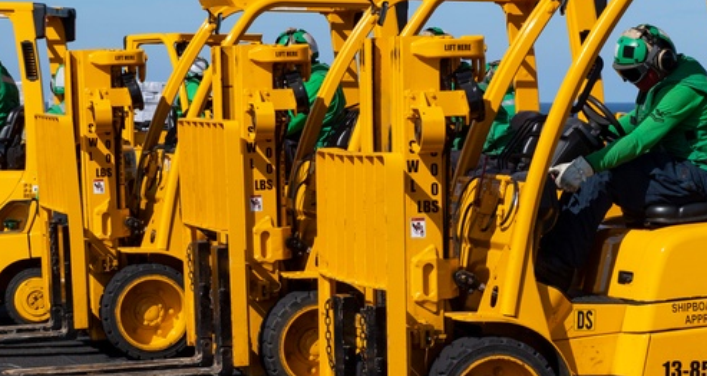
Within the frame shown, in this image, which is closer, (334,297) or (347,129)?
(334,297)

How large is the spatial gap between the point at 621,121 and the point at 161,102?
12.5ft

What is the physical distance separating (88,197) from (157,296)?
2.54 feet

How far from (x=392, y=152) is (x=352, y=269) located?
0.69 metres

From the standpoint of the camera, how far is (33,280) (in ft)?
40.7

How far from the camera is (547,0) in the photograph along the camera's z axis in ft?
26.4

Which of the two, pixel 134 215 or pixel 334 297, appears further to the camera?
pixel 134 215

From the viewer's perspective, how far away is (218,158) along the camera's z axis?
10.1 meters

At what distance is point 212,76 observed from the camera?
1082 centimetres

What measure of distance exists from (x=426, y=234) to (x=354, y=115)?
9.77ft

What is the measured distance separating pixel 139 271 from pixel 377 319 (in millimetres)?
3723

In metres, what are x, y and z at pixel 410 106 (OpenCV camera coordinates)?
(0.24, -0.34, 7.56)

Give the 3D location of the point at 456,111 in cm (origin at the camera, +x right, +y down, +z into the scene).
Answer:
(43, -32, 750)

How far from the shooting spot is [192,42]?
11732mm

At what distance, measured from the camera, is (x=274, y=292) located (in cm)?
998

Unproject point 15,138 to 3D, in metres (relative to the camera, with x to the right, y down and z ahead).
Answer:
(-2.49, -0.36, 13.02)

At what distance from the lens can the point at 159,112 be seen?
1168 cm

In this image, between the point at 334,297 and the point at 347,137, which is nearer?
the point at 334,297

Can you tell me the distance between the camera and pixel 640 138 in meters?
7.97

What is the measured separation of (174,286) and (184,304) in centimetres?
21

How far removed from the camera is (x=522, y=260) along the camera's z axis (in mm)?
7655
